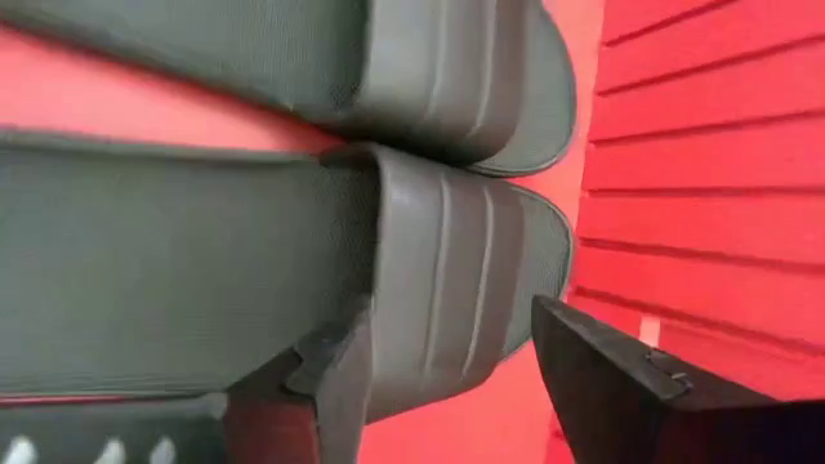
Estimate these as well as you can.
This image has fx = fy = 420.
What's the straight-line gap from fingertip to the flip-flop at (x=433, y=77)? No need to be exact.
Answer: 8 centimeters
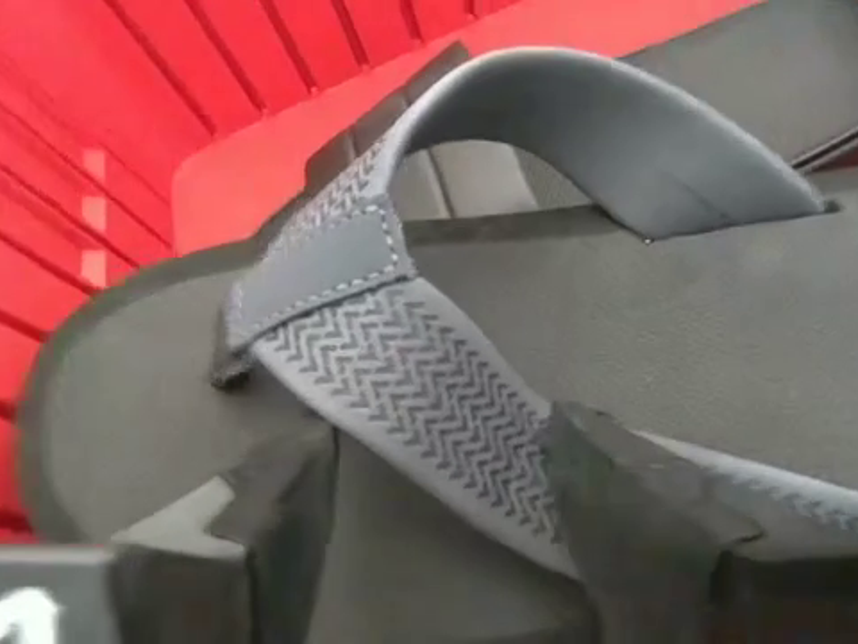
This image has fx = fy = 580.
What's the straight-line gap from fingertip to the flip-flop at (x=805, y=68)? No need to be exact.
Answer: 20 centimeters
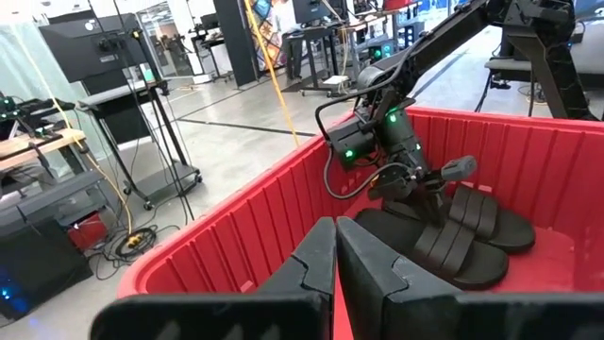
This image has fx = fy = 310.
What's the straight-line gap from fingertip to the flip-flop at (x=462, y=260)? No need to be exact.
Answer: 44 centimeters
